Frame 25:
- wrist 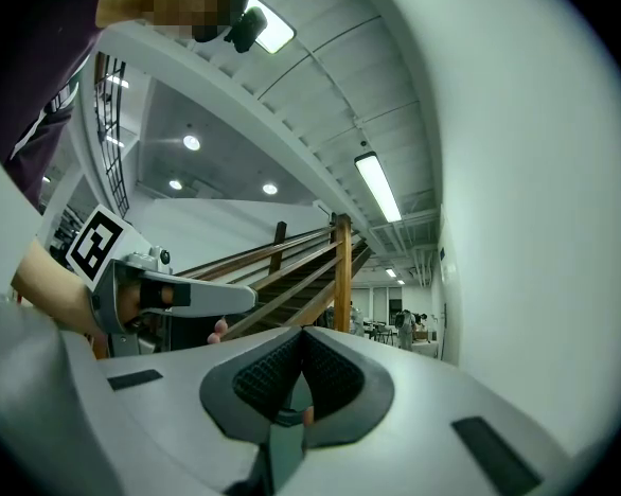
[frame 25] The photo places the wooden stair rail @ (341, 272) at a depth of 2.03 m.
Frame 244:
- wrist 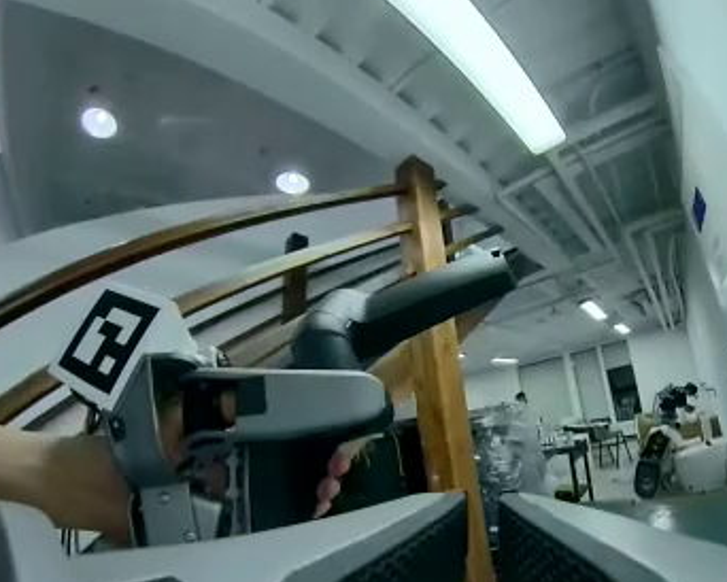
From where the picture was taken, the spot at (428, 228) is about 1.54 m away.
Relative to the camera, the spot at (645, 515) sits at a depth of 1.59 m.
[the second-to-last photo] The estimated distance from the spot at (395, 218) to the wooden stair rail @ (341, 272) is 1.08 m.
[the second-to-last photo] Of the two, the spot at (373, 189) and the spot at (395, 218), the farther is the spot at (395, 218).
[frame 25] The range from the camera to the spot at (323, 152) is 1.60 m.
